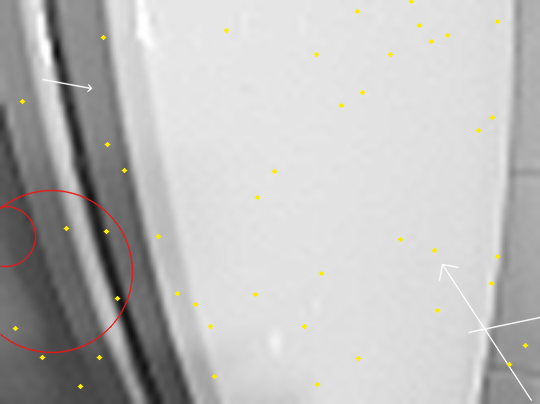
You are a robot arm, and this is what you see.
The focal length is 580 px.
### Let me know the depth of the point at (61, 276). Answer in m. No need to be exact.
0.14

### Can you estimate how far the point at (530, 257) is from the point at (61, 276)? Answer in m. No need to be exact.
0.43

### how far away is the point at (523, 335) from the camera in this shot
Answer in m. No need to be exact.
0.49

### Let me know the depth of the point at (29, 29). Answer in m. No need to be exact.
0.13

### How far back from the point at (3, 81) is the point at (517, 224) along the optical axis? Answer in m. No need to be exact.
0.35

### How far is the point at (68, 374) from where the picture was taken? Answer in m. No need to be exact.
0.16

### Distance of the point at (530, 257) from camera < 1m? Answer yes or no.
Yes

